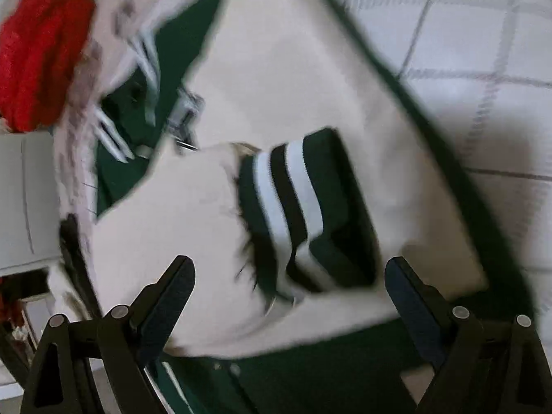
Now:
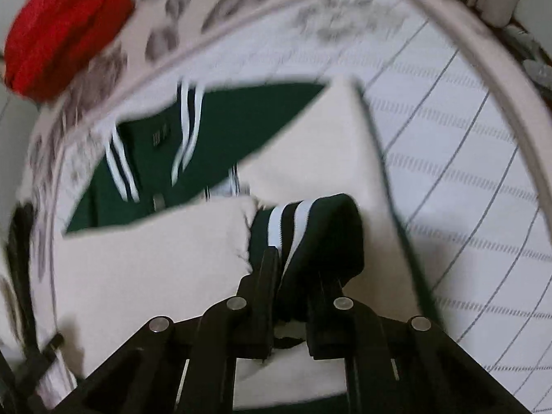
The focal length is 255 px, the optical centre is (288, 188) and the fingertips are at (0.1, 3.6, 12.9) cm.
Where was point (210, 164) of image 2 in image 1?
[172, 91]
